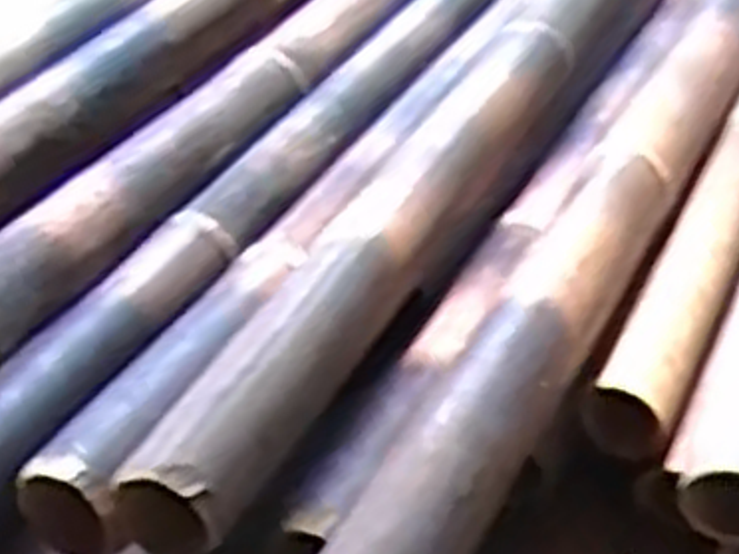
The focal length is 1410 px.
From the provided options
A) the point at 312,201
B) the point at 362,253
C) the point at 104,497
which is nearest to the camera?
the point at 104,497

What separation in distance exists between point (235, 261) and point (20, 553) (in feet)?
0.708

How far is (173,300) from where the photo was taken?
876 mm

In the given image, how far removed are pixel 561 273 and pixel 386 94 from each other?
12.01 inches

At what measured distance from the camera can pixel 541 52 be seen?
1005mm

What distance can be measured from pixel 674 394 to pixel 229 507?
11.45 inches

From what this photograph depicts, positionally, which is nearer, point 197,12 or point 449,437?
point 449,437

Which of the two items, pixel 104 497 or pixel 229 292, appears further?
pixel 229 292

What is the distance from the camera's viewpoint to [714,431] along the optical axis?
79.1cm

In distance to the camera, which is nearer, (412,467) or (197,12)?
(412,467)

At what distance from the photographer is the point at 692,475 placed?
76.5 cm

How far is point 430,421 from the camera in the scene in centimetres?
74.0

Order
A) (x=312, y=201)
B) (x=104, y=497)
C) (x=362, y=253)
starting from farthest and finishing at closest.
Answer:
1. (x=312, y=201)
2. (x=362, y=253)
3. (x=104, y=497)

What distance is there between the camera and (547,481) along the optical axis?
83.4 centimetres

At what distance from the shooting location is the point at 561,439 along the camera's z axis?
835 mm

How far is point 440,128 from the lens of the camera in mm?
945

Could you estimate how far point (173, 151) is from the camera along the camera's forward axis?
978 mm

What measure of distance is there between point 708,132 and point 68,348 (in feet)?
1.574

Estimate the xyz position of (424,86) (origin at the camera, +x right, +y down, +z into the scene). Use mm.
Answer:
(42, -147, 1081)

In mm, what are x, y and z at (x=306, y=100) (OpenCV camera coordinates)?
(-48, -135, 1077)

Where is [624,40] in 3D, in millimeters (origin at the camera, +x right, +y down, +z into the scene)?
(218, -201, 1193)

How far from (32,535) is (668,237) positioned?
0.440 meters

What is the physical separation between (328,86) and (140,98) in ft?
0.495
